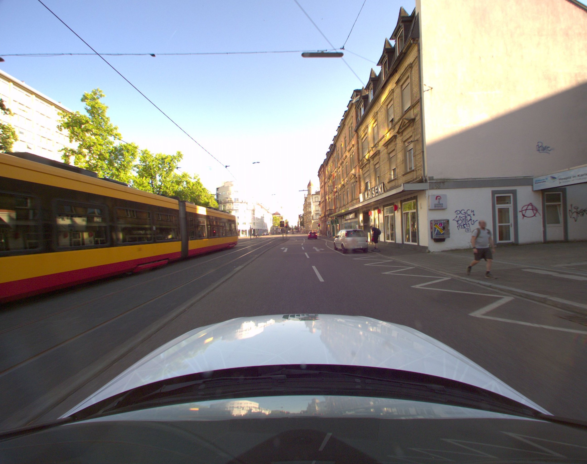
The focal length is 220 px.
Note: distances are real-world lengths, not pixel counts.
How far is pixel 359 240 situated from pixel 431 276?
7.40 meters

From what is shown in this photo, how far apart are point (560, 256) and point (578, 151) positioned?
9.23m

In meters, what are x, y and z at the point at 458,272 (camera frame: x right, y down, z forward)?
(5.45, 1.39, 7.45)

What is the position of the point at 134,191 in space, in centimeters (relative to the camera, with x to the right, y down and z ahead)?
(-605, -143, 816)

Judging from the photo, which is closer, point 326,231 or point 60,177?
point 60,177

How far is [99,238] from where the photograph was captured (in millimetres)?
8598

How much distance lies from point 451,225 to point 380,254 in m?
4.24

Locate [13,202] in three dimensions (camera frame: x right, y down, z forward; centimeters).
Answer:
(-815, -80, 629)

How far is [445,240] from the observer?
12.6 meters

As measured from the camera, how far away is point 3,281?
432cm

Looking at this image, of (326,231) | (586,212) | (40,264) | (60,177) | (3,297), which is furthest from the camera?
(326,231)

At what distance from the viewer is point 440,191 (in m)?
12.6

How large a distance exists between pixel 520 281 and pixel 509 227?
952cm

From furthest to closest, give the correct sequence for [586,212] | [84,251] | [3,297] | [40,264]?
[586,212] → [84,251] → [40,264] → [3,297]

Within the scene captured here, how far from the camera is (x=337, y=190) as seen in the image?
36.9 meters

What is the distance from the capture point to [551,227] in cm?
1268

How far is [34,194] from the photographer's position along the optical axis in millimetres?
4976

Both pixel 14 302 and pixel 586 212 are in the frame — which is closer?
pixel 14 302

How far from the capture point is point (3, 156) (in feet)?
14.7

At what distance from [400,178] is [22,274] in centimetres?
1780

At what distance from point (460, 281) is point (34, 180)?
1108cm

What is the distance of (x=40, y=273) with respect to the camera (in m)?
5.01

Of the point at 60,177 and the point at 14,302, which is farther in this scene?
the point at 60,177
